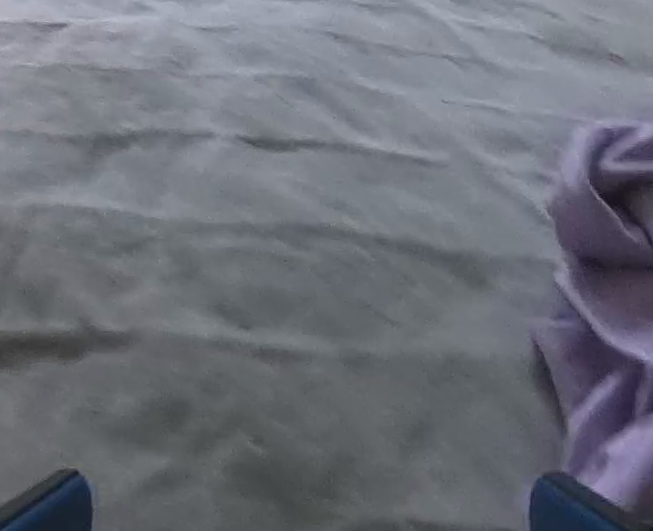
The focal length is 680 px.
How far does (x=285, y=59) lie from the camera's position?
35.0 cm

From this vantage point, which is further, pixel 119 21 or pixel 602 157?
pixel 119 21

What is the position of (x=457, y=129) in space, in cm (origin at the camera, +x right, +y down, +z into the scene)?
(6.3, -6.6, 32.3)

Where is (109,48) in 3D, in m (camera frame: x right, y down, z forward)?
(-0.113, -0.116, 0.337)

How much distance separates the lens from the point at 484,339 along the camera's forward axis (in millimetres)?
223

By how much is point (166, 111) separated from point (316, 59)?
0.096 metres

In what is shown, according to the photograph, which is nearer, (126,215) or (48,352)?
(48,352)

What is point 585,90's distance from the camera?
1.270ft

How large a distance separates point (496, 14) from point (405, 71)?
0.473ft

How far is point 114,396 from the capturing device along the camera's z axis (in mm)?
185

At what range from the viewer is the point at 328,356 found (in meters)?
0.208

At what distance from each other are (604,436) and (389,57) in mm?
251

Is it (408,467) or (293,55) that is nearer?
(408,467)

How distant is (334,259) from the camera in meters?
0.242

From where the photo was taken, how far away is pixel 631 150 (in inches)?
9.23

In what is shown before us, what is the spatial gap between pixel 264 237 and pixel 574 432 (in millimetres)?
125

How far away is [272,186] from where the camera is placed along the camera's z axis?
267 mm

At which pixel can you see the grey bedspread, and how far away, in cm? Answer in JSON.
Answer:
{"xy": [136, 85], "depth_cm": 31.4}
